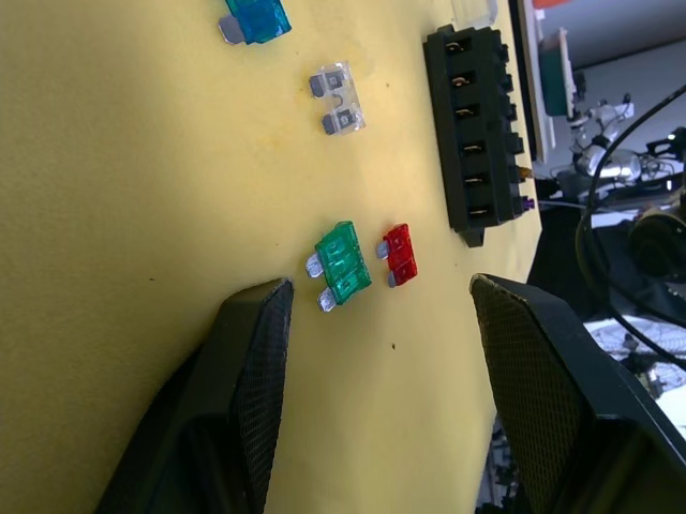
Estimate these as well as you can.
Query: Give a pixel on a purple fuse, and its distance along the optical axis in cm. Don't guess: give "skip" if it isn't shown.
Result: skip
Query: Compare the depth of point 427,183 and point 255,414; which is closer to the camera?
Result: point 255,414
Query: The green fuse at 343,262 — depth? (Unit: cm) Round it. Don't guess: give "skip" if it isn't shown.
Result: 11
